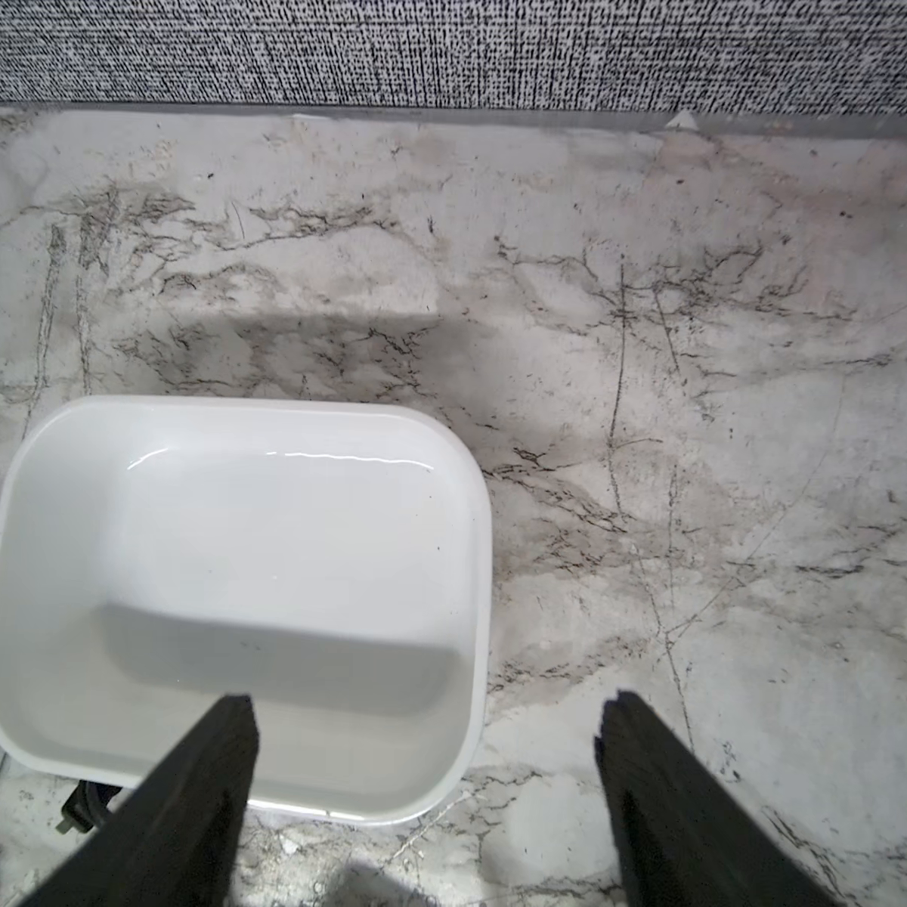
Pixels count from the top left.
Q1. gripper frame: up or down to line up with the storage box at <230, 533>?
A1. Down

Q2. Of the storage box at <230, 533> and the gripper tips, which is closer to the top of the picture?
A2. The storage box at <230, 533>

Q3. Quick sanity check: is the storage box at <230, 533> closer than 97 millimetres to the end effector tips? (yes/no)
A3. No

